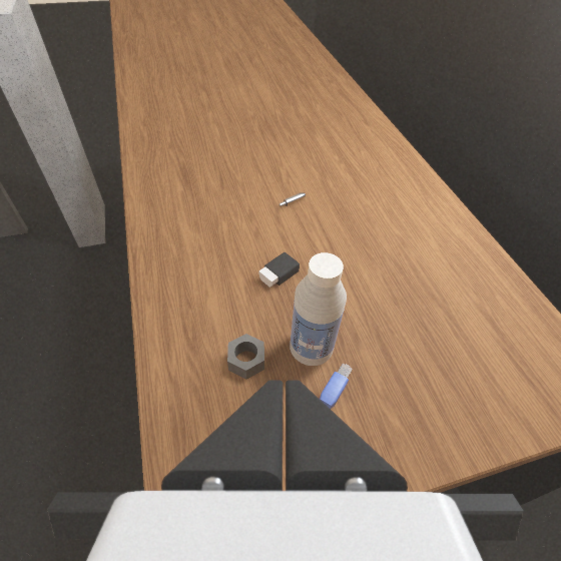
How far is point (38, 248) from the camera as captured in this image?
173.8cm

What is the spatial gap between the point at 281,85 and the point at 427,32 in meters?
0.37

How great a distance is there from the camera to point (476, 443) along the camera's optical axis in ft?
1.30

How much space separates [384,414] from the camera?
16.24 inches

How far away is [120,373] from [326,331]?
3.872 feet

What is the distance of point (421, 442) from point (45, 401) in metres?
1.30

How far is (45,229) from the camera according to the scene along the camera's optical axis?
5.951ft

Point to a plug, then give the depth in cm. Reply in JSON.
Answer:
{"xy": [336, 386], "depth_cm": 41.6}

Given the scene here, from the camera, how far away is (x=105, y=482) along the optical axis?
116.3 centimetres

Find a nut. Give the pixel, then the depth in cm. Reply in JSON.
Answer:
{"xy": [245, 347], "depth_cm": 44.7}

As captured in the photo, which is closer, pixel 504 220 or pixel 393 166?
pixel 393 166

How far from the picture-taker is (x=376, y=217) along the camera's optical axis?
60.7 cm

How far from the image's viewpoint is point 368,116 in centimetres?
80.2

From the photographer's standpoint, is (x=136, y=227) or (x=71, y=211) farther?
(x=71, y=211)

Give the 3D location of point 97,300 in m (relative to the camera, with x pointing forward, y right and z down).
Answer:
(1.576, -0.708, 0.076)

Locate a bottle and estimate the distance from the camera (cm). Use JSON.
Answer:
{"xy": [318, 311], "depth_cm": 37.0}

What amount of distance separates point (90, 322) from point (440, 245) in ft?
4.38

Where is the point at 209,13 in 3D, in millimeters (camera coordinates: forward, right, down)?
(1146, -199, -752)

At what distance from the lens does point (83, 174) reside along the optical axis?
160.4cm

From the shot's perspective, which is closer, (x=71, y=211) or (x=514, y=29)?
(x=514, y=29)
